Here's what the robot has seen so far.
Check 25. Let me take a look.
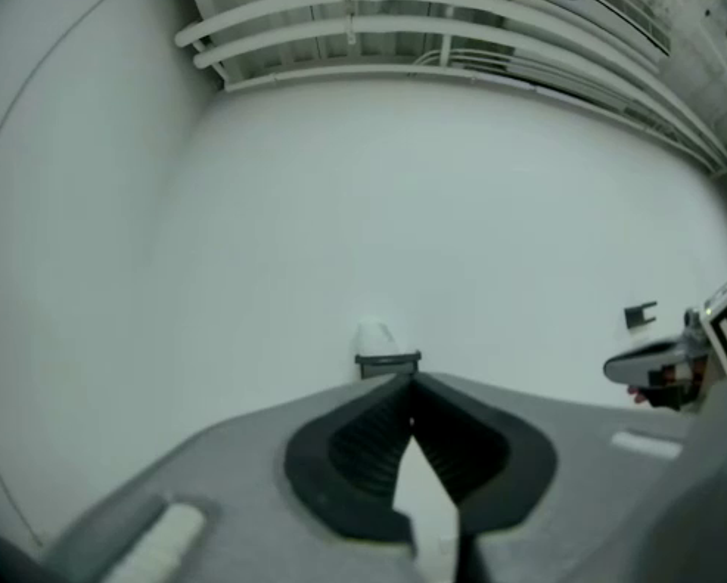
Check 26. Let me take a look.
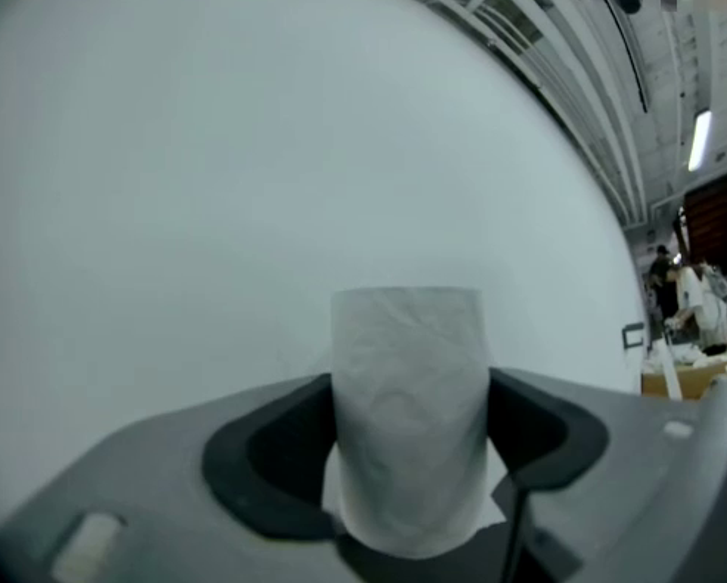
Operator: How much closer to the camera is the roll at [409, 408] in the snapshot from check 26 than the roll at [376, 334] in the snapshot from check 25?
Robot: 64.6 centimeters
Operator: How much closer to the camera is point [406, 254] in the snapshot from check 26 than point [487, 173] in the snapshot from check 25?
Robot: 65.0 centimeters
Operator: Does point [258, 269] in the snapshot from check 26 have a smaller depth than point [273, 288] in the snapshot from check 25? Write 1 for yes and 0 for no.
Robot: 1
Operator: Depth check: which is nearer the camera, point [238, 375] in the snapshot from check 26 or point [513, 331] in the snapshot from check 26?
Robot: Point [238, 375] in the snapshot from check 26
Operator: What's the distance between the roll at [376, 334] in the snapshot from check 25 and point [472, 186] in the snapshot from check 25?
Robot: 75.9 centimeters
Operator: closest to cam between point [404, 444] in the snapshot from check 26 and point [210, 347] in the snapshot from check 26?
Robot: Point [404, 444] in the snapshot from check 26
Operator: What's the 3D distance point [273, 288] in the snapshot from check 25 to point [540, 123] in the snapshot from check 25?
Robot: 180.3 centimeters
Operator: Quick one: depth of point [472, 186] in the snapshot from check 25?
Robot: 84.6 centimeters
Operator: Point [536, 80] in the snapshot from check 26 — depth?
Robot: 76.6 centimeters
